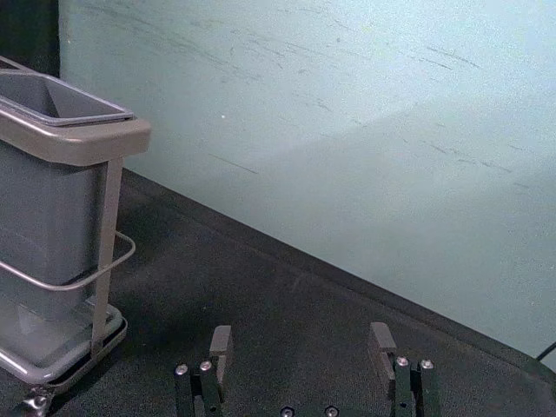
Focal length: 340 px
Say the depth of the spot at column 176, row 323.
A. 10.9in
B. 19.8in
A. 10.9in
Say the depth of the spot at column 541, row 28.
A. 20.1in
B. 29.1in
A. 20.1in
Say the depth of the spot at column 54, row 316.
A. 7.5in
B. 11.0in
A. 7.5in
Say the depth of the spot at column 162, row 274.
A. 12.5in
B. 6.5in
A. 12.5in
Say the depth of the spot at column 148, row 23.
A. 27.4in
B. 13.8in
A. 27.4in
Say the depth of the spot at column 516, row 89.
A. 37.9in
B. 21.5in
B. 21.5in
